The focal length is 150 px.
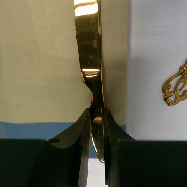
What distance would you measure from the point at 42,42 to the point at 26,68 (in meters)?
0.031

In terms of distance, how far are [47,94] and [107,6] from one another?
0.098 metres

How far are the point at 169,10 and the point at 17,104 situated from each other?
0.167m

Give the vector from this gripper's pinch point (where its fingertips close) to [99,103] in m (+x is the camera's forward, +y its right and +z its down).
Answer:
(-0.007, 0.001, -0.009)

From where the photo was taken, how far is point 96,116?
15.0 cm

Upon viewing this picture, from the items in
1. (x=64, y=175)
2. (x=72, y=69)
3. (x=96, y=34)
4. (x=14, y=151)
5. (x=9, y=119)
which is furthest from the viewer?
(x=9, y=119)

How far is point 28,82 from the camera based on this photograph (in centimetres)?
15.2

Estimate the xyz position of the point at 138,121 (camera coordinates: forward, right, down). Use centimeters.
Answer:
(15.7, 4.7, 2.9)

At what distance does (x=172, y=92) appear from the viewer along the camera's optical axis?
13.2cm

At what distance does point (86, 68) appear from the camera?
0.417 feet

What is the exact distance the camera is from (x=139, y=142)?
0.033 m

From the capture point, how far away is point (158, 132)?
16.1 cm

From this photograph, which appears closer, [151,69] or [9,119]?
[151,69]

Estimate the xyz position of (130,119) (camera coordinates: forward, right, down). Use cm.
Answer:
(15.7, 3.8, 2.7)

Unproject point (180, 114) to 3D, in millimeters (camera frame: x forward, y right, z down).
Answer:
(143, 86, 20)

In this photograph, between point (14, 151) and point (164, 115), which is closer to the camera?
point (14, 151)

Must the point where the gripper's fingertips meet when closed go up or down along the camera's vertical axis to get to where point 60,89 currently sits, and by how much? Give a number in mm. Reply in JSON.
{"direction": "up", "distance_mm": 23}

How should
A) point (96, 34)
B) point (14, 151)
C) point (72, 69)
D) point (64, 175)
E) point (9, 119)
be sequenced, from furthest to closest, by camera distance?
point (9, 119) > point (72, 69) > point (96, 34) > point (64, 175) > point (14, 151)

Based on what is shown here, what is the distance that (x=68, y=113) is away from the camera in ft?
0.541

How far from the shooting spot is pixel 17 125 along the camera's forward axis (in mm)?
190

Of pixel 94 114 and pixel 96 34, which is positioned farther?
pixel 94 114

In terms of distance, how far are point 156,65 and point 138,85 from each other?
0.077ft

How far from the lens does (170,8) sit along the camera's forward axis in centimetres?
10.1

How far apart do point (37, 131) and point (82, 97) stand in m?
0.080

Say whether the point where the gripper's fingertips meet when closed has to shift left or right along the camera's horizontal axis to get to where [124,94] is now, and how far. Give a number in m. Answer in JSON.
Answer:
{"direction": "right", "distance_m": 0.024}

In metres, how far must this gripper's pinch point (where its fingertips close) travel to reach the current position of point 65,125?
0.048
